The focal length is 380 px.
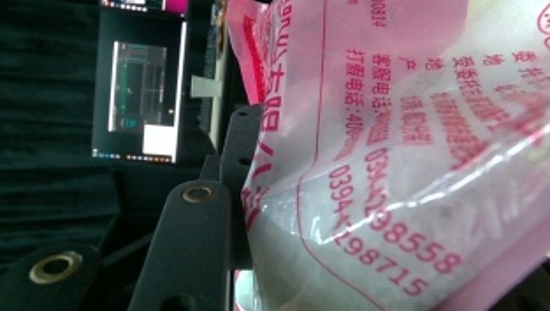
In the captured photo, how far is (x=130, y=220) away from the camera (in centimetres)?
201.5

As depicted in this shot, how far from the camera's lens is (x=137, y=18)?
165.0cm

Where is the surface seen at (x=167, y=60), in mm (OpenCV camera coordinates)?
(-476, -422, 1676)

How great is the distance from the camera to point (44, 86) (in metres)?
1.912

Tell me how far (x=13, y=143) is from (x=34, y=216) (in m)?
0.399

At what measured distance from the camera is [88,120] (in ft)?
6.472

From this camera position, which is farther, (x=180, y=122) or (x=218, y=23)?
(x=180, y=122)

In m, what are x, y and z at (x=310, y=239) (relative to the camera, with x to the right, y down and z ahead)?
(0.007, 0.016, 0.072)

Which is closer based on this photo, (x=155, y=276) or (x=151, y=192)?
(x=155, y=276)

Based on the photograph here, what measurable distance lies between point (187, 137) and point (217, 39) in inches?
21.44

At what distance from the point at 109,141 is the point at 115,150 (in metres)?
0.045

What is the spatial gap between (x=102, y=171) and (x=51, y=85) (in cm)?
50.2

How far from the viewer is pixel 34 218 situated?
2.017m

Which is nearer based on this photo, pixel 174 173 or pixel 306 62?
pixel 306 62

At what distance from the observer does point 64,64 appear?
1902mm

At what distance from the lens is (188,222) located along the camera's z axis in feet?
0.241

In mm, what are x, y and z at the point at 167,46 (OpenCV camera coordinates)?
(-476, -484, 1672)

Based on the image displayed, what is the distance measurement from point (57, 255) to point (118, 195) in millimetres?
2131

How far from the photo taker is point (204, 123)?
1593 millimetres

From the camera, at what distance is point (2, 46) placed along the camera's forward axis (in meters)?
1.861

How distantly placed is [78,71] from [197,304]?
2.152m

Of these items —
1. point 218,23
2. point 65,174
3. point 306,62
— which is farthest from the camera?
point 65,174

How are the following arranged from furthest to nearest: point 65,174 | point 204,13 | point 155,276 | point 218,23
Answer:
point 65,174 > point 204,13 > point 218,23 > point 155,276
